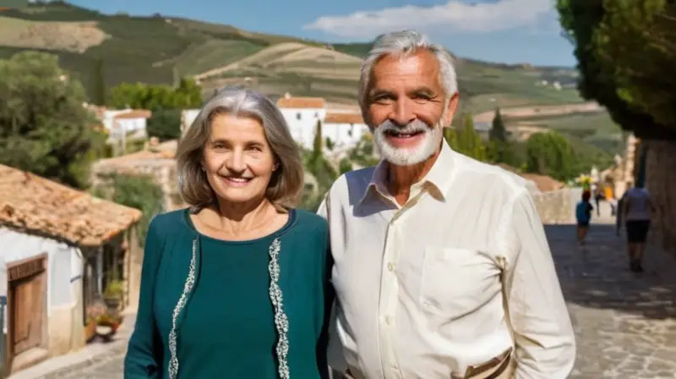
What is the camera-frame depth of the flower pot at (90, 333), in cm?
1174.2
